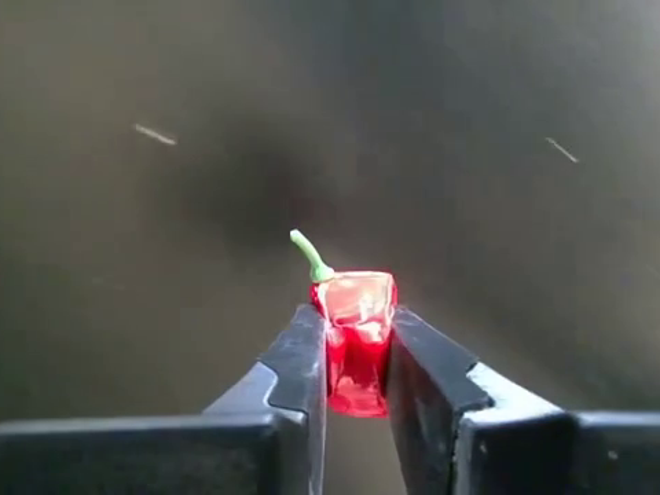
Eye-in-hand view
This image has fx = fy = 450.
### Which of the small red pepper @ <354, 330> and the surface at <32, 296> is the camera farther from? Reply in plain English.
It's the surface at <32, 296>.

### Which of the surface at <54, 37> and the surface at <271, 381> is the camera farther from? Reply in plain English.
It's the surface at <54, 37>.

### Which of the surface at <351, 147> and the surface at <413, 325> is the camera farther from? Reply in plain English.
It's the surface at <351, 147>.

### Which of the surface at <21, 138> and the surface at <450, 468> is the camera farther from? Reply in plain English.
It's the surface at <21, 138>.

### Measure the straight-line distance from the surface at <21, 138> to the small red pepper @ <354, 330>. Roughly is fine. Reply in plain English.
~145 millimetres

### Please compute the straight-line distance between the surface at <32, 296> and the surface at <54, 37>. Roughly is fine. Reply in plain English.
Straight line: 96 millimetres.

### What is the distance between the surface at <413, 325> and the surface at <271, 381>, measured point to point? Roughly is fine. Reply in plain English.
Roughly 36 millimetres in a straight line.

